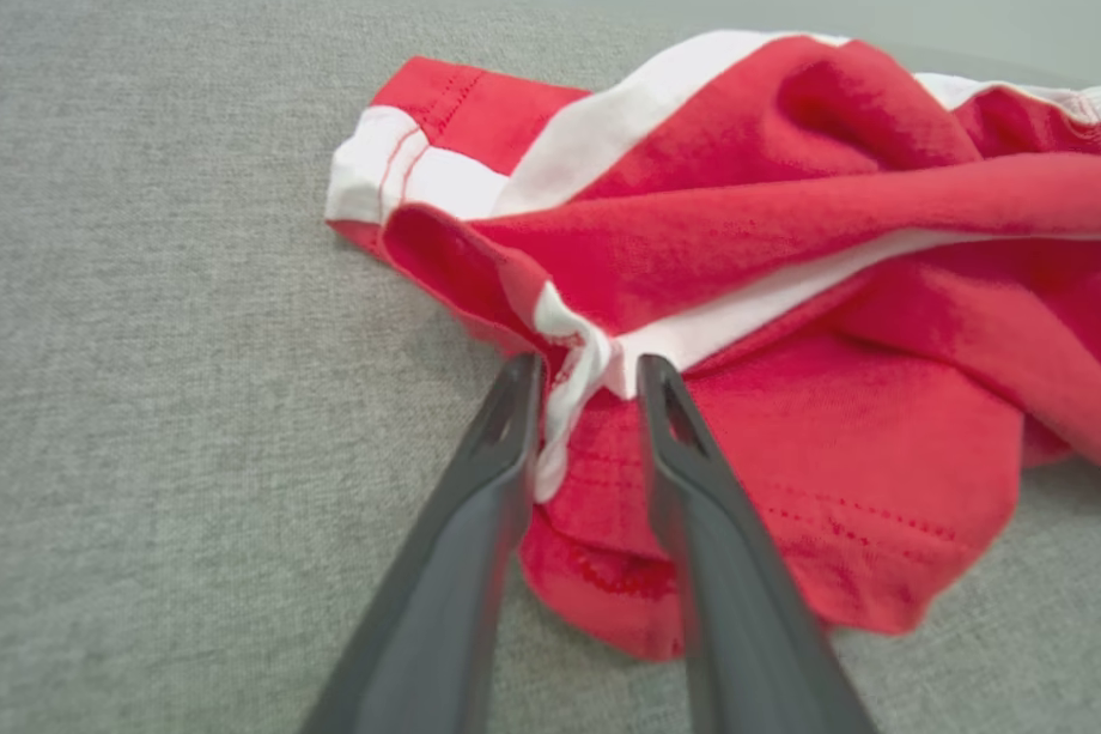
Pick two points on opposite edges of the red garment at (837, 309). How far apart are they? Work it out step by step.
Actual size ≈ 11.0 cm
Edges: (813, 36), (865, 627)
Size in the image = √((865 - 813)² + (627 - 36)²) = 593 px
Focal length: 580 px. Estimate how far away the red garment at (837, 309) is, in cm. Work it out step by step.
Depth = focal length × actual size / size in the image = 580 × 11.0 / 593 = 10.8 cm
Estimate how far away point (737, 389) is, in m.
0.12
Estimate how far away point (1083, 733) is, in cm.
10.8
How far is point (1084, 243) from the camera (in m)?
0.11
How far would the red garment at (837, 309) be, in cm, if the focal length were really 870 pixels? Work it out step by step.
Depth = focal length × actual size / size in the image = 870 × 11.0 / 593 = 16.1 cm
